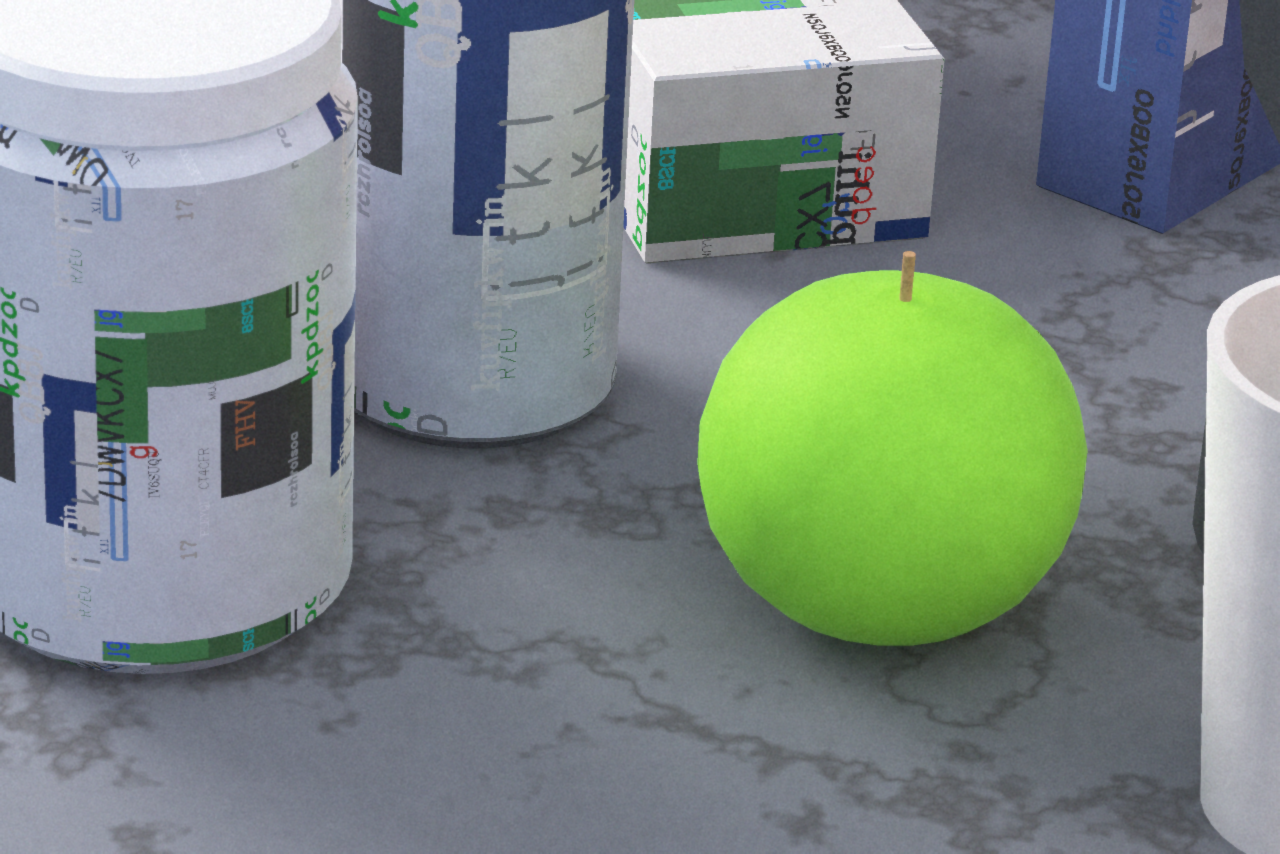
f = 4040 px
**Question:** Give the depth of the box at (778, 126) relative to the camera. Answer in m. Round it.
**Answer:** 0.97 m

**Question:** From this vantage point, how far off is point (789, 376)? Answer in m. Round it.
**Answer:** 0.80 m

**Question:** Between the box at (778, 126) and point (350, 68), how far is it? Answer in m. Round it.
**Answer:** 0.14 m

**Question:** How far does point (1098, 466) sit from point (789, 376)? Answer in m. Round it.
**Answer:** 0.13 m

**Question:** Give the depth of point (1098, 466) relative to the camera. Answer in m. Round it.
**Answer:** 0.90 m

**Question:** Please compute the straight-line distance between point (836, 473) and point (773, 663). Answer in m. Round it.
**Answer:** 0.05 m

